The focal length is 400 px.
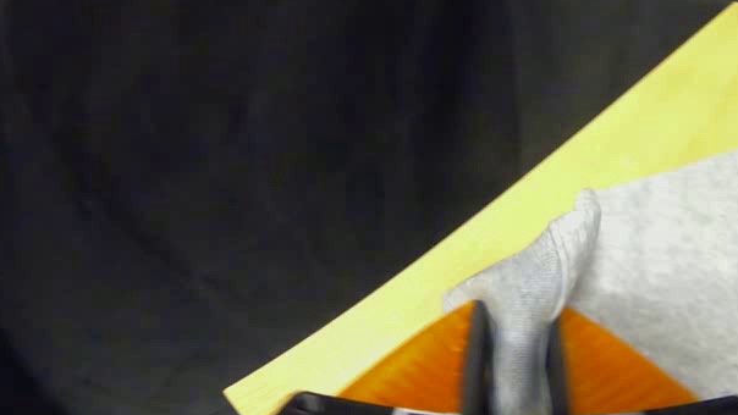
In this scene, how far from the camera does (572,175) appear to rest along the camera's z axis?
193 mm

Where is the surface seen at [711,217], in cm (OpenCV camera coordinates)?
(15.6, 1.3, 13.2)

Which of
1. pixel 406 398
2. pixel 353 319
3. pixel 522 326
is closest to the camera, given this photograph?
pixel 406 398

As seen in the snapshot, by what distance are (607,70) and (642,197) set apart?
513 millimetres

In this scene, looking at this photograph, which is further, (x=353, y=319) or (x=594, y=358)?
(x=353, y=319)

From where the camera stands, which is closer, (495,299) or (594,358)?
(594,358)

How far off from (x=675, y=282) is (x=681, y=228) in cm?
3.4

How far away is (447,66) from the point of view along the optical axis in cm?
50.5

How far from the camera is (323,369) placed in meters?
0.155

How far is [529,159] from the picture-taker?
30.77 inches

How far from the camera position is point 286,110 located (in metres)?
0.406

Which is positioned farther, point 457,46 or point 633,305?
point 457,46

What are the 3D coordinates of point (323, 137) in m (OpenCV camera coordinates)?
(-0.056, -0.089, 0.449)

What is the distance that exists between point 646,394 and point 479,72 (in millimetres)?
582

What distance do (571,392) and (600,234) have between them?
99 mm

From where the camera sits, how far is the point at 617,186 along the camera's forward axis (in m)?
0.165

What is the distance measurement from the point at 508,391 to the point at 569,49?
0.644m

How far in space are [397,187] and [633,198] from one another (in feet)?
1.375

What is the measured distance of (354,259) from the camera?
1.961ft

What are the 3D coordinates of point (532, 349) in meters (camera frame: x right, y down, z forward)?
(0.046, 0.053, 0.109)

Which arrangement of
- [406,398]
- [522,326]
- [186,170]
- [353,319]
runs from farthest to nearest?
[186,170] → [353,319] → [522,326] → [406,398]

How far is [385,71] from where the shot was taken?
44.2 centimetres

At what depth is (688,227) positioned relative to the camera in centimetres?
13.4
